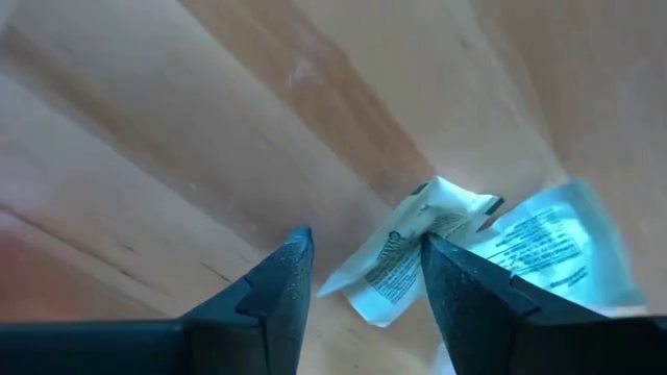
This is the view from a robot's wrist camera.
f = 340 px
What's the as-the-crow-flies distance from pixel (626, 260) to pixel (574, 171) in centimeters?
4.6 cm

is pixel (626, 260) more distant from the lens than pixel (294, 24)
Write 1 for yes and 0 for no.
1

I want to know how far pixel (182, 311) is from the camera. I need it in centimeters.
12.6 cm

